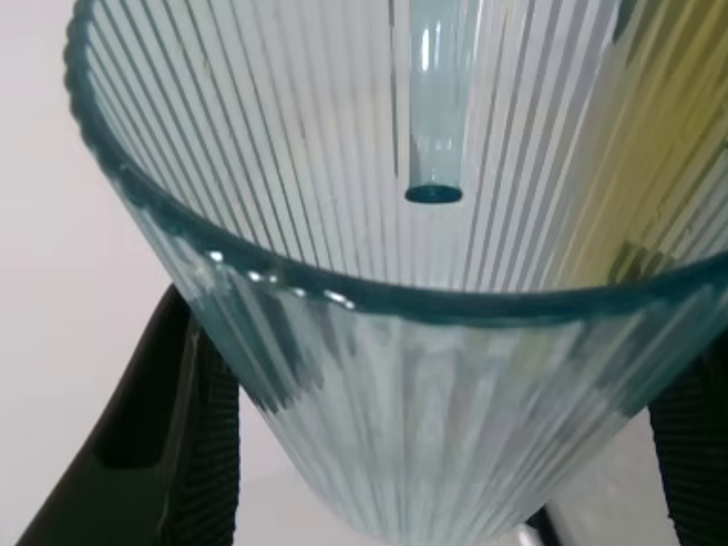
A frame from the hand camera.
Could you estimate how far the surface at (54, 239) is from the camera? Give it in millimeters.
507 millimeters
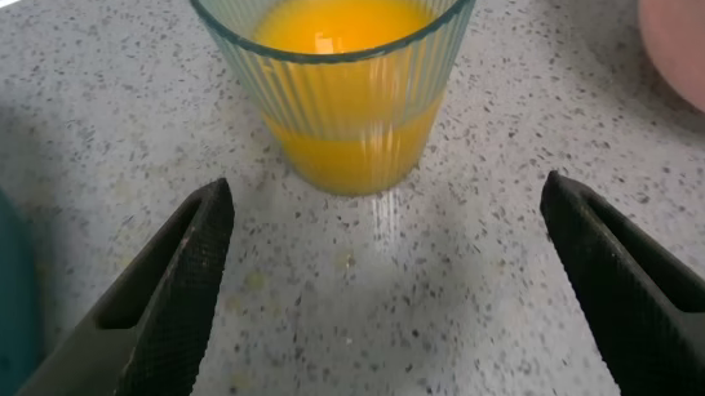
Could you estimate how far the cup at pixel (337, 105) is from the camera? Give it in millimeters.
122 millimeters
